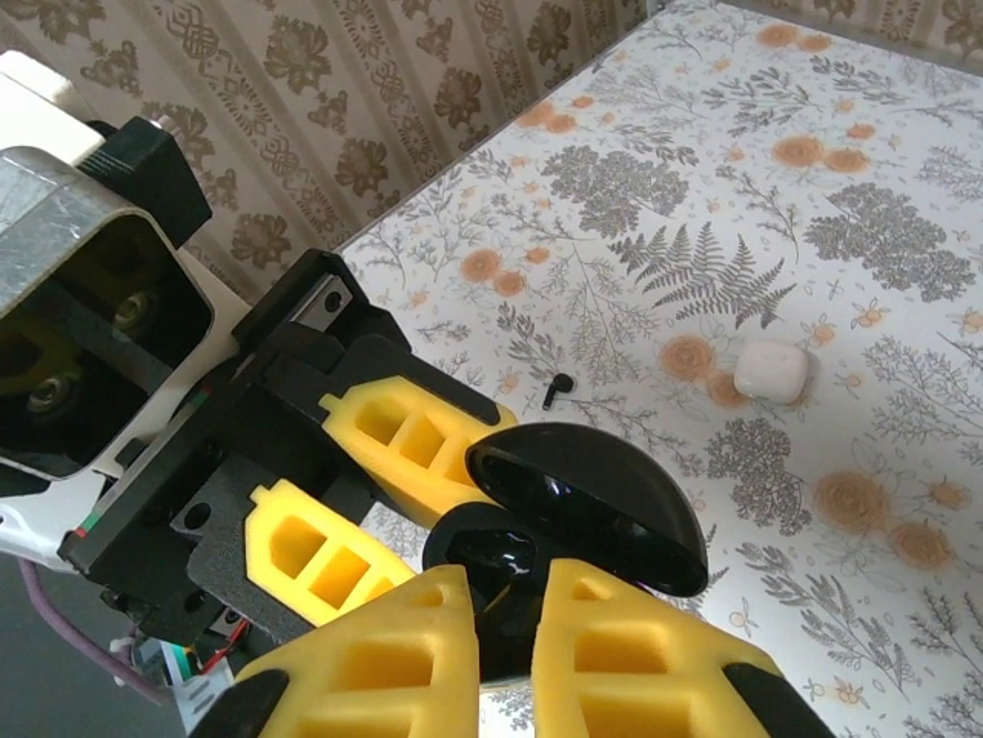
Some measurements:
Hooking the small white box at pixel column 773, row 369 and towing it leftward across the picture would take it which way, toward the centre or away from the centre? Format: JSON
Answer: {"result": "toward the centre"}
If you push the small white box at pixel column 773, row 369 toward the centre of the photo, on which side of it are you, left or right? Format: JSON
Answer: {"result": "right"}
